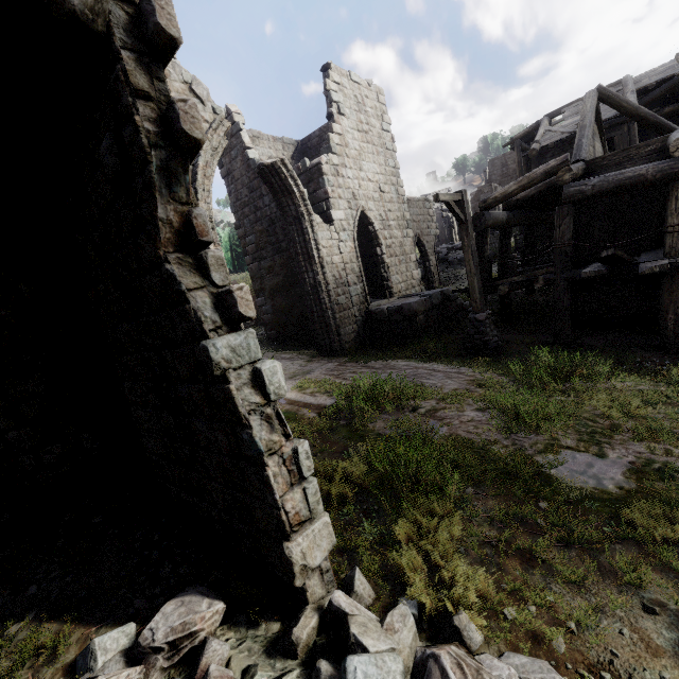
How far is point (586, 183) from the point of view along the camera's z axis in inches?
345

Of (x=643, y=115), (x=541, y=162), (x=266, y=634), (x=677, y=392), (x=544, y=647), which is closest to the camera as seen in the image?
(x=544, y=647)

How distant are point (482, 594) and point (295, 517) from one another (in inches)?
77.2

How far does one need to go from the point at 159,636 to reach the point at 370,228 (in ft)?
46.7

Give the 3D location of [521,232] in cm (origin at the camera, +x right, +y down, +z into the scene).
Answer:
(1433, -840, 2673)

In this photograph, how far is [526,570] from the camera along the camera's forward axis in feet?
11.5

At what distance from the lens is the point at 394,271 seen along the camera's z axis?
15.7 meters

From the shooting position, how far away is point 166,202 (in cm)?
322

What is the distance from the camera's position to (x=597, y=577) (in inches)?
131

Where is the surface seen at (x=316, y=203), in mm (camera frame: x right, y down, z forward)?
(-875, -5230, 13023)

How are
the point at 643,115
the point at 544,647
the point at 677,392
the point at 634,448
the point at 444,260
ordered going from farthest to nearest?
the point at 444,260 > the point at 643,115 > the point at 677,392 > the point at 634,448 > the point at 544,647

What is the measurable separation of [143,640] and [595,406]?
7283mm

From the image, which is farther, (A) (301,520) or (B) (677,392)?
(B) (677,392)

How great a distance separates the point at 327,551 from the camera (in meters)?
3.44

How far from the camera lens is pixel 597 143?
14.4 meters

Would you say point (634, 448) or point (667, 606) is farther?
point (634, 448)

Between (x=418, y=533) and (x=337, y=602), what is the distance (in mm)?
1400

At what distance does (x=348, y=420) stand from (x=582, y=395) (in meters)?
4.60

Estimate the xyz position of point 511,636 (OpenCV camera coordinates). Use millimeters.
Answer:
(1500, 2579, 2953)

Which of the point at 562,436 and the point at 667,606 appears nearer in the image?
the point at 667,606

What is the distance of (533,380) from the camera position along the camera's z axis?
23.3 ft

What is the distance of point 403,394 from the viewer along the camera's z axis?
791 centimetres

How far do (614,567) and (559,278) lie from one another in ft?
26.6
